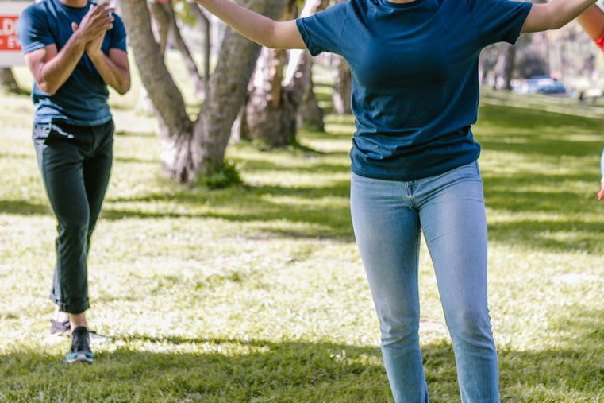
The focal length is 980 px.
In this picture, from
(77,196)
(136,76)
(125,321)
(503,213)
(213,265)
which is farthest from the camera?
(136,76)

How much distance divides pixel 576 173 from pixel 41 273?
913 centimetres

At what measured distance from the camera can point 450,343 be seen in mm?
5598

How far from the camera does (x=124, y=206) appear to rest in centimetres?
1022

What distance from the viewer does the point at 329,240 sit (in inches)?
340

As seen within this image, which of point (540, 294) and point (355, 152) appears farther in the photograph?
point (540, 294)

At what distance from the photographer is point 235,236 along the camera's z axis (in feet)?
28.8

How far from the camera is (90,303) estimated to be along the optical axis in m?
5.90

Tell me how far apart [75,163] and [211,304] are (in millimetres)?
1750

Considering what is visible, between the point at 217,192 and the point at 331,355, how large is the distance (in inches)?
229

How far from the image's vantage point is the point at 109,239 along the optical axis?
8501mm

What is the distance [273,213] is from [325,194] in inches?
57.5

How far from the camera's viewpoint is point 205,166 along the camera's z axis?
11204 mm

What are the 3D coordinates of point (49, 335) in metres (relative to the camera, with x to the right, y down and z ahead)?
(-1.41, 0.74, 5.66)

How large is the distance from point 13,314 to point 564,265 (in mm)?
4079

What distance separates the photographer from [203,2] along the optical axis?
3.54 meters

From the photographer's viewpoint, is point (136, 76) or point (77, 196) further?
point (136, 76)

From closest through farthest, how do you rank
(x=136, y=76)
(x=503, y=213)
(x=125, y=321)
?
(x=125, y=321) → (x=503, y=213) → (x=136, y=76)

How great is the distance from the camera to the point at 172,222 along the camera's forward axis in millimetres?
9394

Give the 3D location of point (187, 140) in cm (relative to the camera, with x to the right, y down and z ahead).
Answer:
(-132, -71, 1137)

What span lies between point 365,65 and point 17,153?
1188 centimetres

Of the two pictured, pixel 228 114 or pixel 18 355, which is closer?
pixel 18 355

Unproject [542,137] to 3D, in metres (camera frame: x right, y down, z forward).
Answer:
(5.26, -1.38, 21.13)
